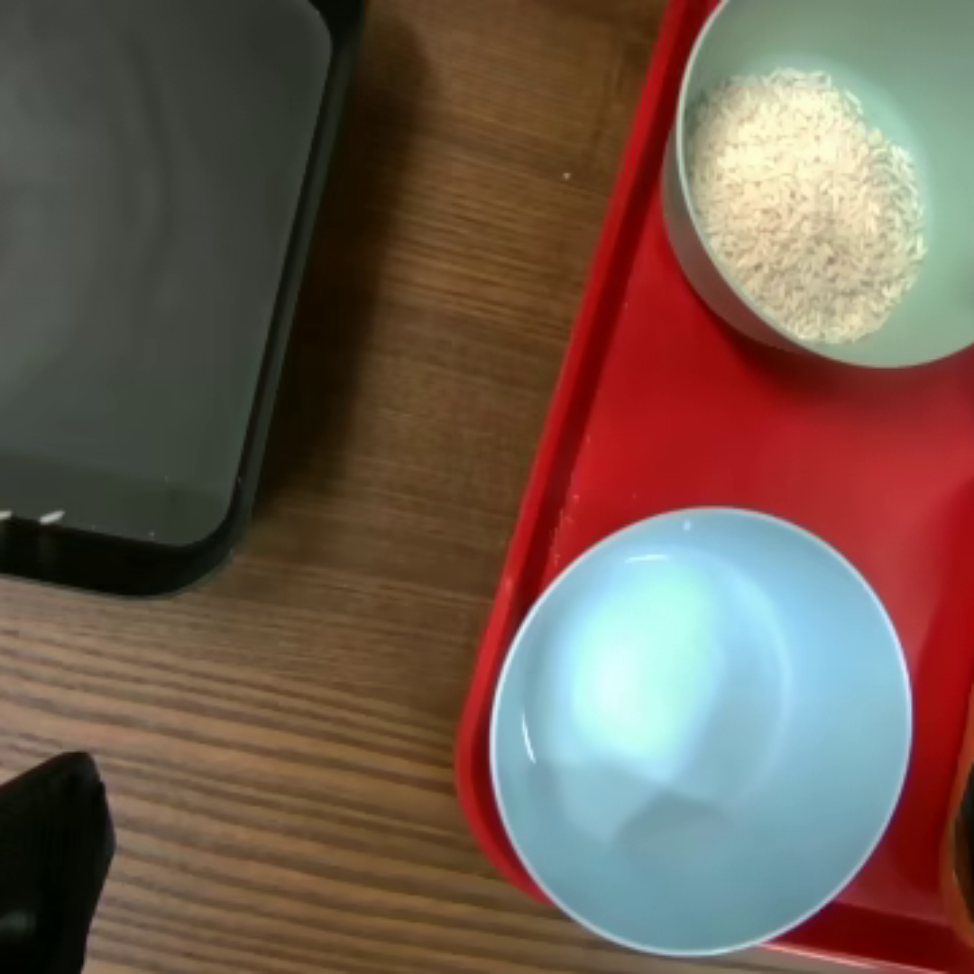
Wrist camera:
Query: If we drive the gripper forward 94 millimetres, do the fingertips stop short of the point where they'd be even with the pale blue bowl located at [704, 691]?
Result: yes
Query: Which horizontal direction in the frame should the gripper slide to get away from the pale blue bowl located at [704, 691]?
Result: left
